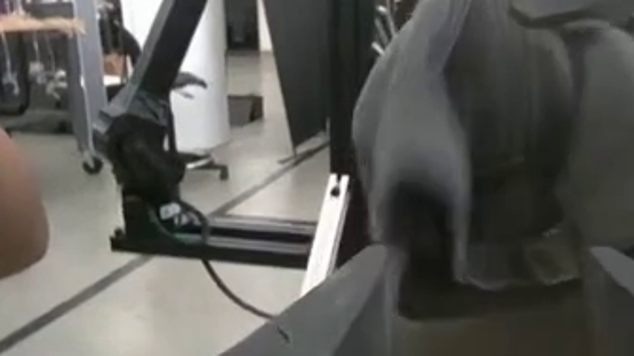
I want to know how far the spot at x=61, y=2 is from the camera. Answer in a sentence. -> The distance between the camera and the spot at x=61, y=2 comes out to 12.5 feet.
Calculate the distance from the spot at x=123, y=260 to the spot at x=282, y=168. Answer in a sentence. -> A straight line from the spot at x=123, y=260 to the spot at x=282, y=168 would be 4.7 feet long.
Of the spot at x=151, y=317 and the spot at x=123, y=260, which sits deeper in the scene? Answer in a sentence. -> Between the spot at x=151, y=317 and the spot at x=123, y=260, the object deeper in the scene is the spot at x=123, y=260.
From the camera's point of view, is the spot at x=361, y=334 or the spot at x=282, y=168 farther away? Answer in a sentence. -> Between the spot at x=282, y=168 and the spot at x=361, y=334, the greater distance from the camera belongs to the spot at x=282, y=168.
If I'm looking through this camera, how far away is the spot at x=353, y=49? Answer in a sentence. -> From where the picture was taken, the spot at x=353, y=49 is about 1.9 feet away.
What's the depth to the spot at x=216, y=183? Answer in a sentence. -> Along the camera's viewing axis, the spot at x=216, y=183 is 12.6 feet out.
